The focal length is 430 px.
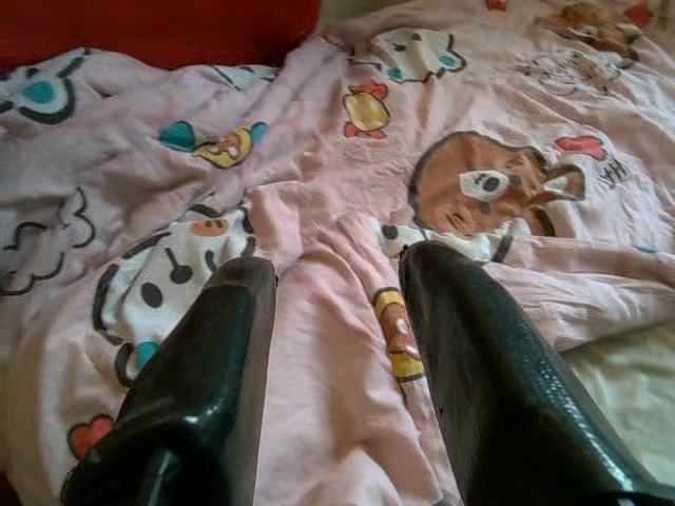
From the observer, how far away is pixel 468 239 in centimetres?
43.0

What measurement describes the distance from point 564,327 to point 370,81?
0.440 metres

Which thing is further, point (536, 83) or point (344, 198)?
point (536, 83)

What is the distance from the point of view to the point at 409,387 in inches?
11.89

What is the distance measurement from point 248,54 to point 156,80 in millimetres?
218

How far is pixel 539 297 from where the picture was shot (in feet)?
1.174

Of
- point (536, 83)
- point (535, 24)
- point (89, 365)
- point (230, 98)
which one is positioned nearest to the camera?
point (89, 365)

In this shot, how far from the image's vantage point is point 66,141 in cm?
39.2

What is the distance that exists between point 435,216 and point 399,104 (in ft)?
0.702

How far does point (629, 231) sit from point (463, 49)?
43.2 cm

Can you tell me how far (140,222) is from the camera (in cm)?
40.3

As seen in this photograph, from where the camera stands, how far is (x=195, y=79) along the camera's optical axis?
0.501 metres

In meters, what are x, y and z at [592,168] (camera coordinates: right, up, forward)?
(0.318, 0.101, 0.511)

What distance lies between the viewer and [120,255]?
0.387 metres

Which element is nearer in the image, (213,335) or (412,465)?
(213,335)

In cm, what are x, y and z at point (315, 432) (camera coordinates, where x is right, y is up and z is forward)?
(-1.2, -12.3, 28.3)

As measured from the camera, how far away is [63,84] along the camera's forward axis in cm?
41.5

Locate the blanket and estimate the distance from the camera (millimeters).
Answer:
(316, 189), 477 millimeters
